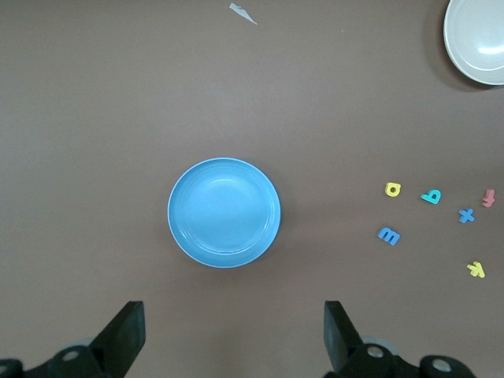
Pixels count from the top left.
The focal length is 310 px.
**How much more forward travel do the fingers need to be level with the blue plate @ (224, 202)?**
The along-axis distance from the fingertips to the blue plate @ (224, 202) works out to 15.4 inches.

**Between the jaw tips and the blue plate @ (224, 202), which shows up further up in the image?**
In the image, the blue plate @ (224, 202) appears further up.

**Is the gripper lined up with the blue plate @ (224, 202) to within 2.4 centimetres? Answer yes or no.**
No.

